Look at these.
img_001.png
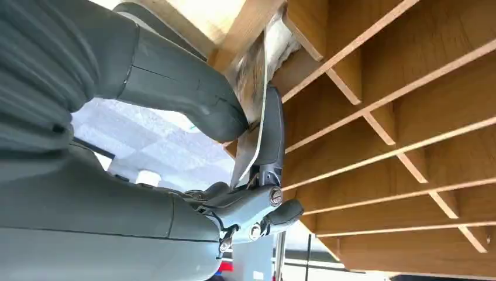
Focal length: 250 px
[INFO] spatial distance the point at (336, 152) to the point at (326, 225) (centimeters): 8.6
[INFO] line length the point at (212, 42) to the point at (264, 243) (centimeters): 124.9
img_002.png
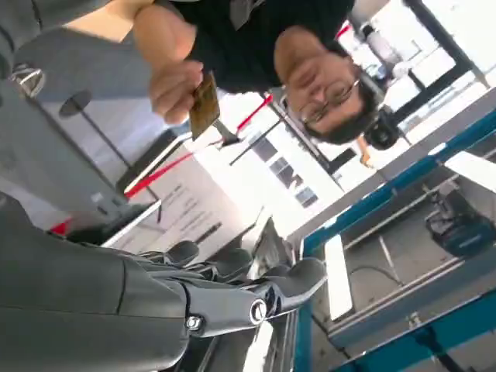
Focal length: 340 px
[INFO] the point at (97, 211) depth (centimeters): 130.6
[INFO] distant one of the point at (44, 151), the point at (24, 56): point at (24, 56)
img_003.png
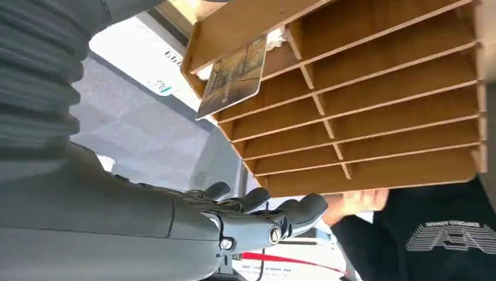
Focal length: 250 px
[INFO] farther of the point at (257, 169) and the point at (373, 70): point at (257, 169)
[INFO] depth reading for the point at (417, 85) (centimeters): 18.1
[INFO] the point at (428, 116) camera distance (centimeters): 19.0
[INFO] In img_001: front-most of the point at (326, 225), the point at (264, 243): point at (326, 225)
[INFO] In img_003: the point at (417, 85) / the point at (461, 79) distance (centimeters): 2.4
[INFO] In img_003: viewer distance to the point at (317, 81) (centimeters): 20.4
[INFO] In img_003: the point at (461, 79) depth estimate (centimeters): 16.6
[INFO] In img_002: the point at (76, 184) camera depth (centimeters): 128.9
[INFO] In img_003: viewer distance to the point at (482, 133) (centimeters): 18.5
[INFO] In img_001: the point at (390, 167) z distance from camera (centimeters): 15.7
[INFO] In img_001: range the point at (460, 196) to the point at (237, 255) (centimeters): 124.9
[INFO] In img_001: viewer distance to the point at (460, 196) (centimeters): 14.5
